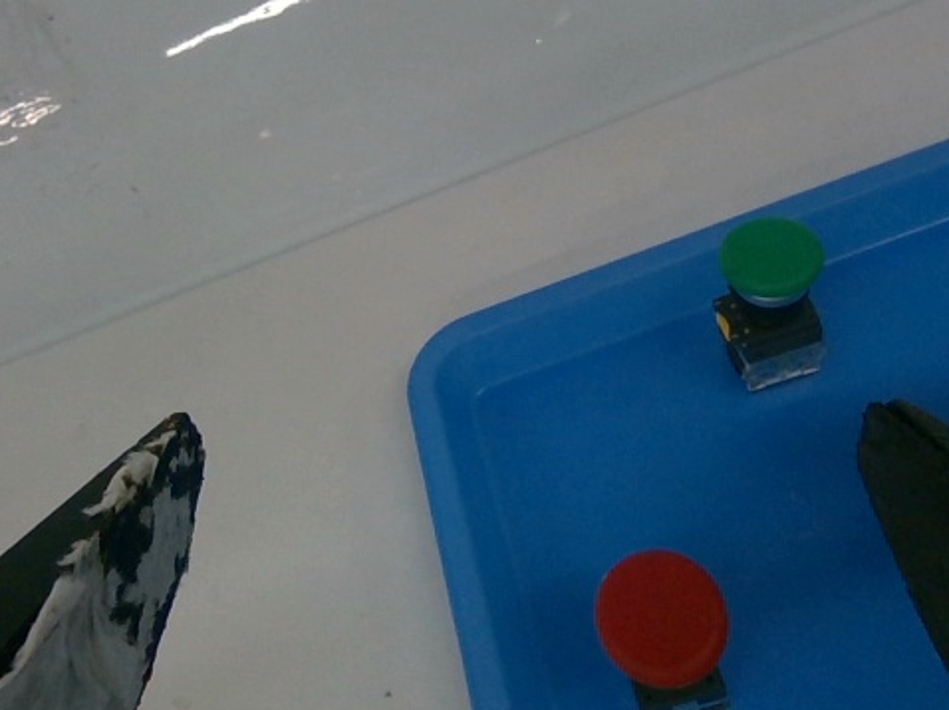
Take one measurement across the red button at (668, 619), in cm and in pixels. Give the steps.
Actual size ≈ 3.7 cm
Edges: (596, 619), (727, 619)
Size in the image = 727 − 596 = 131 px
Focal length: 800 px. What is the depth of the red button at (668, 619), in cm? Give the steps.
Depth = focal length × actual size ÷ size in the image = 800 × 3.7 ÷ 131 = 22.6 cm
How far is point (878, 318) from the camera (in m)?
0.349
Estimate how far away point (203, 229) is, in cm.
50.2
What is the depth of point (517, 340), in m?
0.374
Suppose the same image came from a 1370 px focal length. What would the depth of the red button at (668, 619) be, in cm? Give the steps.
Depth = focal length × actual size ÷ size in the image = 1370 × 3.7 ÷ 131 = 38.7 cm
